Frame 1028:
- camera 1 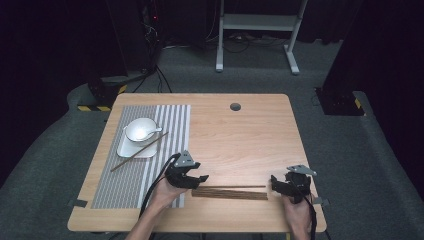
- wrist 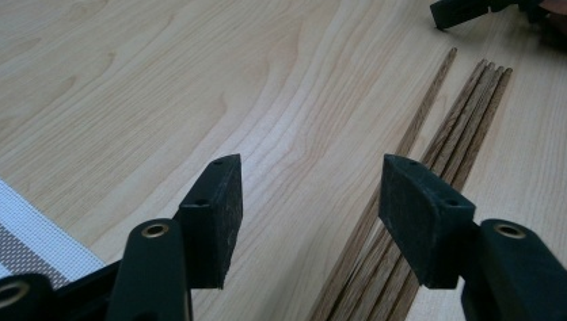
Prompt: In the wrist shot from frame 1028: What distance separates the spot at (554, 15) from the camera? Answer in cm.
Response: 25.3 centimeters

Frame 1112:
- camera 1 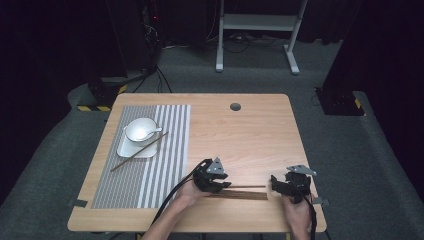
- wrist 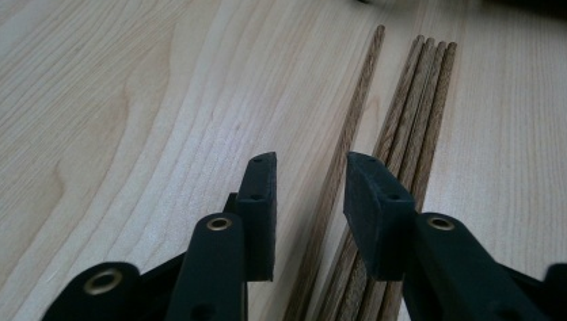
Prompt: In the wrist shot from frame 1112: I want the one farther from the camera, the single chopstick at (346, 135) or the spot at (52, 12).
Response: the spot at (52, 12)

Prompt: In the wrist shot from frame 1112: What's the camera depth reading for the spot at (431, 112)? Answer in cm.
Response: 15.6 centimeters

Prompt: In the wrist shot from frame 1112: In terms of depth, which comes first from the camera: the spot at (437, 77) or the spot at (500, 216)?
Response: the spot at (500, 216)

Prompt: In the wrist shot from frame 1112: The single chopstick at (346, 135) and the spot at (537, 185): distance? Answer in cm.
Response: 9.2 centimeters

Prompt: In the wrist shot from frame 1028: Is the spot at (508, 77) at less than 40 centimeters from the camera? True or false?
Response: true

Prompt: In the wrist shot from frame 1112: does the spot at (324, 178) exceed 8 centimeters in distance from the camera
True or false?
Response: true

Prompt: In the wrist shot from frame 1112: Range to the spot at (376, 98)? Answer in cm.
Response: 16.0 centimeters

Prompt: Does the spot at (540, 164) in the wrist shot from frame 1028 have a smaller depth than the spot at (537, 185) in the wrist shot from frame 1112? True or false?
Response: false

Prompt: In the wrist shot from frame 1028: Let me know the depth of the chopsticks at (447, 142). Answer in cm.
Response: 19.0 centimeters

